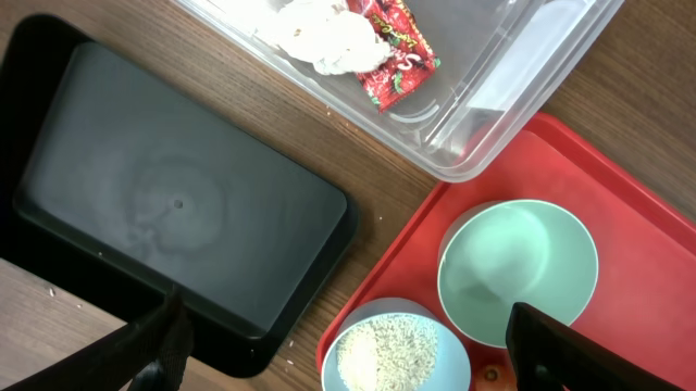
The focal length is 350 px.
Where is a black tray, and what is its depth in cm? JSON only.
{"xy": [153, 202], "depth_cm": 29.9}
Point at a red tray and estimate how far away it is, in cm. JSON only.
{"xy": [636, 319], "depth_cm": 32.2}
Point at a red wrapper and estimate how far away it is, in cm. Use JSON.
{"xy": [399, 75], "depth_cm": 25.7}
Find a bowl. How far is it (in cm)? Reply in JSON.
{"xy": [518, 250], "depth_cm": 30.6}
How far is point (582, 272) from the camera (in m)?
0.274
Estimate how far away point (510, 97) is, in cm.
19.9
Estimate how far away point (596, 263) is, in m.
0.261
